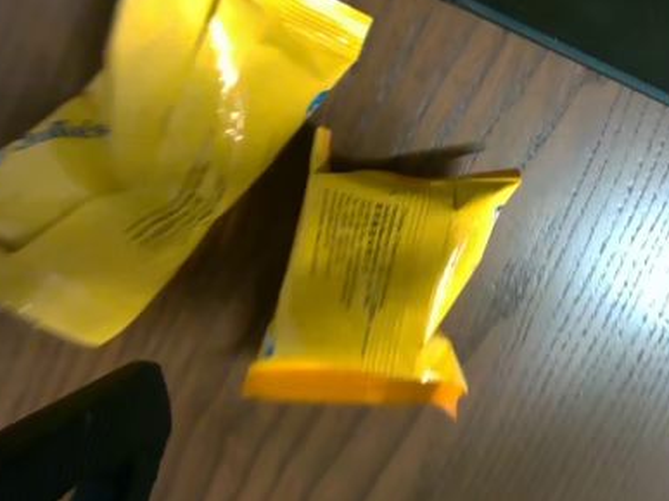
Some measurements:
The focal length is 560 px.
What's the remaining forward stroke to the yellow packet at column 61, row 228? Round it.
It's 5 cm.
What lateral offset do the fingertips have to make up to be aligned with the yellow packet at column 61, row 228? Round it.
9 cm left, roughly.
